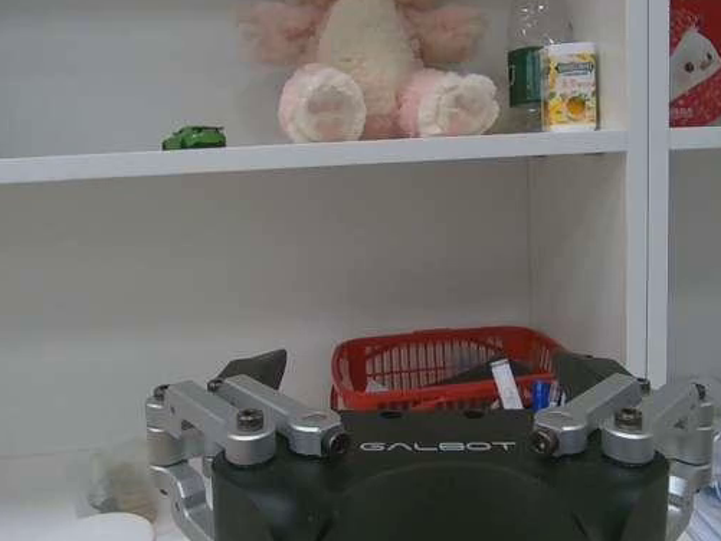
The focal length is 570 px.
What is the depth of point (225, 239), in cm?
68.2
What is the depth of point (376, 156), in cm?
45.1
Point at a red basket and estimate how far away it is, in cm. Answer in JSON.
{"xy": [406, 363], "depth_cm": 71.2}
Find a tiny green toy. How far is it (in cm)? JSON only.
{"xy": [189, 137], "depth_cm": 50.6}
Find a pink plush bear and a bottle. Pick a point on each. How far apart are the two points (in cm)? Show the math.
Pink plush bear: at (364, 28), depth ≈ 55.5 cm
Bottle: at (540, 25), depth ≈ 55.0 cm
Difference in the image plane ≈ 17.1 cm
Depth difference = 55.5 - 55.0 = 0.5 cm
Total distance = √(difference in the image plane² + depth difference²) = √(17.1² + 0.5²) = 17.1 cm
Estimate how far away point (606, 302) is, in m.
0.53
